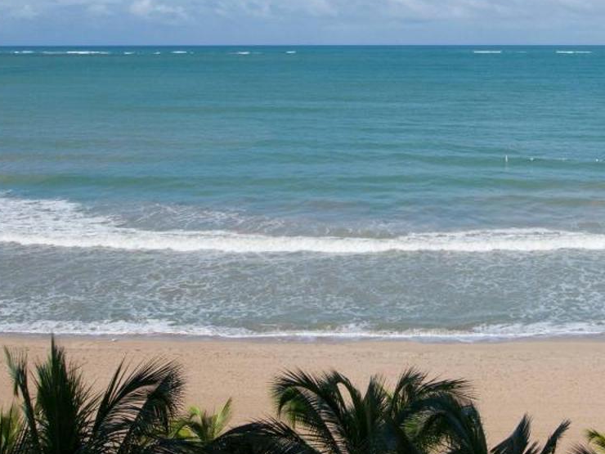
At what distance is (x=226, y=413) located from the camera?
13.3 metres

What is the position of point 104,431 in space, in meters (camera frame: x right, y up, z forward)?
(-1.66, -1.78, 8.39)

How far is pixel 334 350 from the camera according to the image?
22.8 m

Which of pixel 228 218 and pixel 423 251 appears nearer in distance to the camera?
pixel 423 251

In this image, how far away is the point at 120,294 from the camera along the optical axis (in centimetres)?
2818

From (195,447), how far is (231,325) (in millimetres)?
16823

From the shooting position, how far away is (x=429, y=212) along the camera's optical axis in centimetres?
3544

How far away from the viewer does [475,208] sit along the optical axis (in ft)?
117

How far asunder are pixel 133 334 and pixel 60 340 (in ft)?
5.87

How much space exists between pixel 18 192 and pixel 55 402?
3627 centimetres

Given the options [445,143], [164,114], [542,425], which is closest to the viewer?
[542,425]

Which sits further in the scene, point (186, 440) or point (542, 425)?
point (542, 425)

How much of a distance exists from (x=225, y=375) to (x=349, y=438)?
12560mm

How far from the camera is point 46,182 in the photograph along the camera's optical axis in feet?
147

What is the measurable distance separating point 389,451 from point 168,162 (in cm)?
4071

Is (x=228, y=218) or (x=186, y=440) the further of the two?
(x=228, y=218)

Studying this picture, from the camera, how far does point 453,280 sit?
1078 inches

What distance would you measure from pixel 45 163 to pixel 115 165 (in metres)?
4.14

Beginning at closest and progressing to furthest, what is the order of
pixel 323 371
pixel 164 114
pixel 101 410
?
pixel 101 410
pixel 323 371
pixel 164 114

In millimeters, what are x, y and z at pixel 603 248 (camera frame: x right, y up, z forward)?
(11127, -946, 29507)

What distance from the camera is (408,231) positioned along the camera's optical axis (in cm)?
3288

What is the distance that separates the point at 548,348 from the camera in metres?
21.8

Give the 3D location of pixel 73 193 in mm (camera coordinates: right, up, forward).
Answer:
(-10120, 1781, 42006)
